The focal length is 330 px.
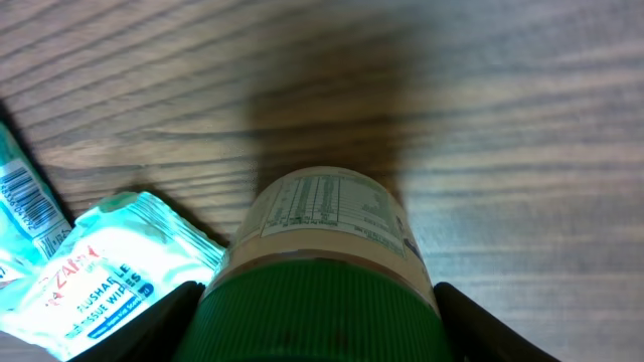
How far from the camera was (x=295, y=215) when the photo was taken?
0.092 metres

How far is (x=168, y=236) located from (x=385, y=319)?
0.337 feet

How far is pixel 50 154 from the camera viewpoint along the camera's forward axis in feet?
0.471

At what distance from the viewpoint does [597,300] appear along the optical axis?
0.452 feet

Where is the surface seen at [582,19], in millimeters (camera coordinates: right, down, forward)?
(80, -48, 98)

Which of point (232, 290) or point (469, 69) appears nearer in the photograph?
point (232, 290)

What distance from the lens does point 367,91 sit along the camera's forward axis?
115 mm

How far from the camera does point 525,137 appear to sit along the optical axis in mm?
114

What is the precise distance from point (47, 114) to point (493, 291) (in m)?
0.206

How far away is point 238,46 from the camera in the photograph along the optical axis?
114 mm

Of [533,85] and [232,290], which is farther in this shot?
[533,85]

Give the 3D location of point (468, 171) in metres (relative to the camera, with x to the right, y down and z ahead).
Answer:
(0.056, -0.003, 0.122)

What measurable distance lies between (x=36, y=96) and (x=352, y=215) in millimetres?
139

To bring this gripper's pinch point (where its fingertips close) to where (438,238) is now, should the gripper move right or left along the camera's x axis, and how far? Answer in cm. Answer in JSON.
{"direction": "right", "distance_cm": 5.0}

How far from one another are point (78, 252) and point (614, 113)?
0.657 ft

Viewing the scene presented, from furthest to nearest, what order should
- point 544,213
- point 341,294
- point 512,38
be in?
point 544,213, point 512,38, point 341,294

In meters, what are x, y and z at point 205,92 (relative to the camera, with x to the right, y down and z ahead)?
(-0.043, -0.033, 0.123)

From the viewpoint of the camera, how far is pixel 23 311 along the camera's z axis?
148 mm

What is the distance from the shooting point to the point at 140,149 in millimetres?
136

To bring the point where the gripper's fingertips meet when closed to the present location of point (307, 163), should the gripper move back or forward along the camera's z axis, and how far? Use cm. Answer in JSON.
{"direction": "forward", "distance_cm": 3.4}

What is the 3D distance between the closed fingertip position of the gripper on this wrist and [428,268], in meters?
0.068

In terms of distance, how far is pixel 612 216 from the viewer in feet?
0.400

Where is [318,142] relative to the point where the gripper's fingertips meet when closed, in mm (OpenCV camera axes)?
(0, -49, 30)

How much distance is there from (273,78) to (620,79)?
113 millimetres

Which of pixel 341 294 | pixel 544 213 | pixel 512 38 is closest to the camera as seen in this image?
pixel 341 294

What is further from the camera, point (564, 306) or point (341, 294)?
point (564, 306)
